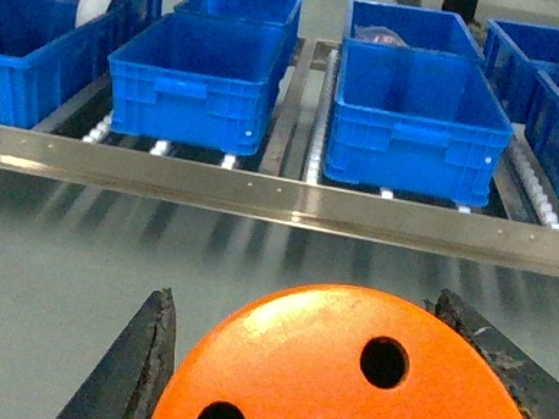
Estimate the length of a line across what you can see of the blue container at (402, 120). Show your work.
Real size ≈ 32.5 cm
Endpoints: (334, 109), (509, 138)
Size in pixels = √((509 - 334)² + (138 - 109)²) = 177 px
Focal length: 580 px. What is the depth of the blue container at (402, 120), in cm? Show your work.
Depth = focal length × real size / size in pixels = 580 × 32.5 / 177 = 106.5 cm
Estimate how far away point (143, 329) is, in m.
0.077
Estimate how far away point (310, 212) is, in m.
1.124
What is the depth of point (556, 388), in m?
0.069
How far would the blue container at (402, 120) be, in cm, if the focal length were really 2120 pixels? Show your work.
Depth = focal length × real size / size in pixels = 2120 × 32.5 / 177 = 389.3 cm
